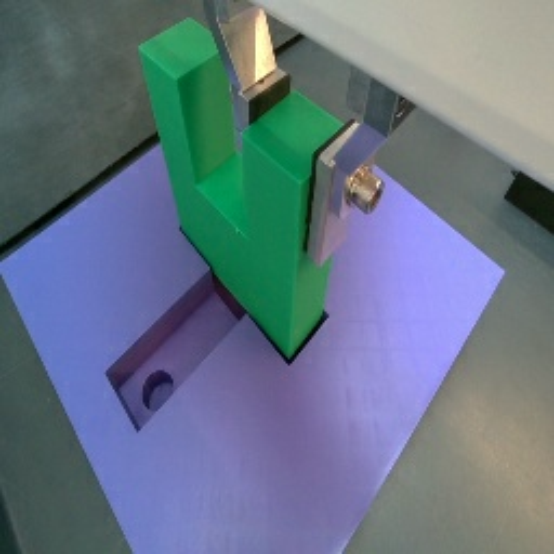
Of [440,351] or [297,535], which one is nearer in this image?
[297,535]

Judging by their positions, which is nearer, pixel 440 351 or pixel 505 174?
pixel 440 351

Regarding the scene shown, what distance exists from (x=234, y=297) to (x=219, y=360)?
3.4 cm

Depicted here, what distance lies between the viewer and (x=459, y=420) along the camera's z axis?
8.88 inches

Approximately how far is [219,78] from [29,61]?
0.23 m

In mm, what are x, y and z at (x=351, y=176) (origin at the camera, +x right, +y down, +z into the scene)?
(26, -24, 107)

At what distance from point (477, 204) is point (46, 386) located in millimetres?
370

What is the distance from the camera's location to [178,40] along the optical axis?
0.16 meters

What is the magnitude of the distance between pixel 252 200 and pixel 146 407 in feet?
0.39

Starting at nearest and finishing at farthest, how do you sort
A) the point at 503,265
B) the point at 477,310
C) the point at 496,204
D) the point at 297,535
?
the point at 297,535 → the point at 477,310 → the point at 503,265 → the point at 496,204

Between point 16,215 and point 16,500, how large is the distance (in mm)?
176

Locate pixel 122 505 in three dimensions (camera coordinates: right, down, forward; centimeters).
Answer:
(-7.0, 8.0, 15.8)

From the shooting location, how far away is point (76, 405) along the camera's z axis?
177 mm

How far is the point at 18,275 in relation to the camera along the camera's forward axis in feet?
0.69

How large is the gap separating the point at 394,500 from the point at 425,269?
10.9cm

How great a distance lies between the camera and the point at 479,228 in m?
0.29

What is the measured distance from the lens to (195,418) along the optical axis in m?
0.17

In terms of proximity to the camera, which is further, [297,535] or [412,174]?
[412,174]

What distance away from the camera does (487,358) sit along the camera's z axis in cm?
24.4

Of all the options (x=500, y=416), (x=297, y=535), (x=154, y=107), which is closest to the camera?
(x=297, y=535)

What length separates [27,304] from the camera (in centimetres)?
20.3

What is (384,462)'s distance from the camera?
16.5 centimetres

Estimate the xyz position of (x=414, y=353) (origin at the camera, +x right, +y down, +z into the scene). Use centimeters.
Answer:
(8.0, 3.1, 18.8)
